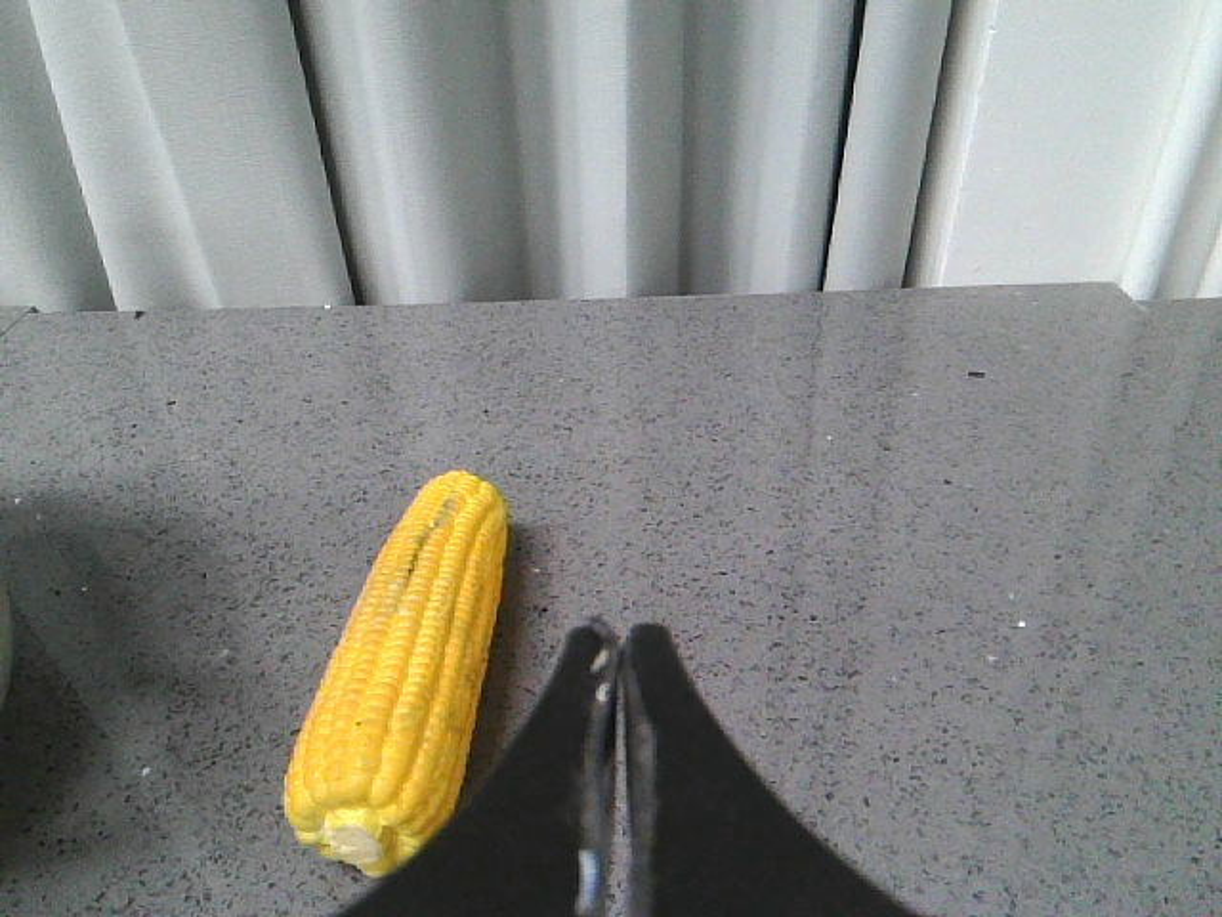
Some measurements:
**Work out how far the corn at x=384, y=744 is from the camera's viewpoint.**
10.3 inches

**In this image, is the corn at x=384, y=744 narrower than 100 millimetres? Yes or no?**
Yes

